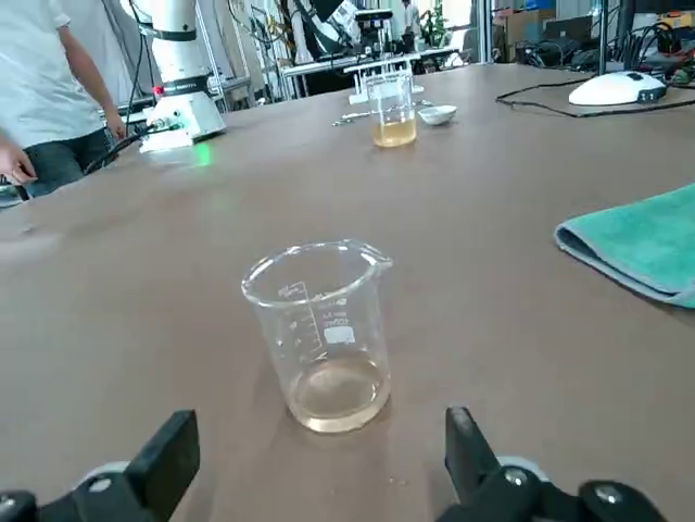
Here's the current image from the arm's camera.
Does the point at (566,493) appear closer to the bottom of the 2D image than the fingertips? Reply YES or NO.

YES.

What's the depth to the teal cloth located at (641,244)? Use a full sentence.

From the lens, the teal cloth is about 26.7 cm away.

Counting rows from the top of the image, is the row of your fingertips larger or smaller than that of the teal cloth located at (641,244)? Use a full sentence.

The row number is larger for the fingertips.

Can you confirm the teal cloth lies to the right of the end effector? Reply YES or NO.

YES

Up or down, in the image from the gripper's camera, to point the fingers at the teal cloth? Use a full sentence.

In the wrist camera image, pointing straight at the teal cloth requires the gripper to move up.

